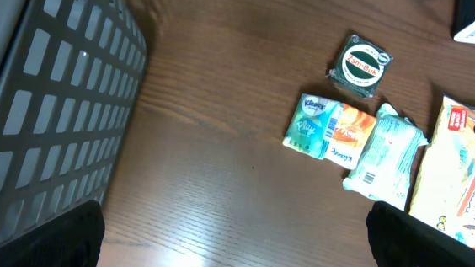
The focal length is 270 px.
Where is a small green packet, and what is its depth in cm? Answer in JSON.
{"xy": [362, 64], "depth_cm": 35.8}
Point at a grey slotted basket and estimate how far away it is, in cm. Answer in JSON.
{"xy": [40, 146], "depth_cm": 18.8}
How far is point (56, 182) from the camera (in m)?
0.22
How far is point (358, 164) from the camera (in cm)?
35.6
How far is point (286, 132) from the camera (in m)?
0.36
